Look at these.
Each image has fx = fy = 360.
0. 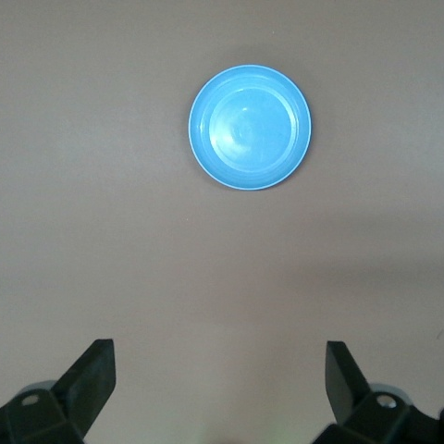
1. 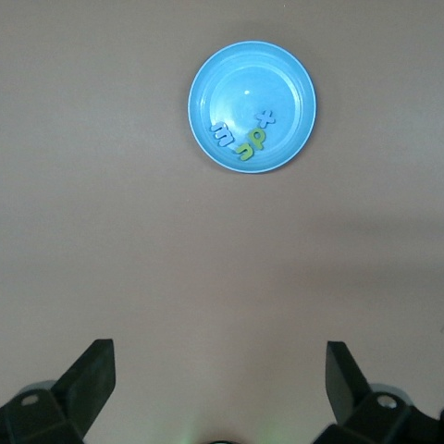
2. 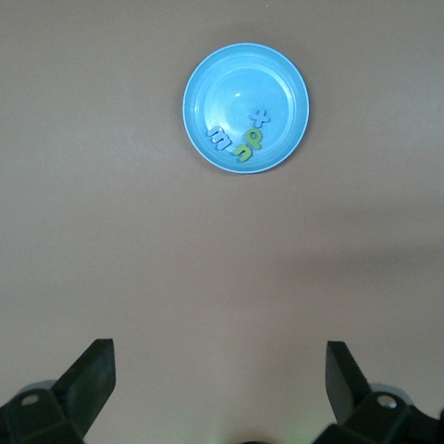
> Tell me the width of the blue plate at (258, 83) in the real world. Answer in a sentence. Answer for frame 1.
In reality, the blue plate at (258, 83) is 20.2 cm wide.
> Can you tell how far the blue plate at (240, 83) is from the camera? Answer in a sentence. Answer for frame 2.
In camera coordinates, the blue plate at (240, 83) has a depth of 57.9 cm.
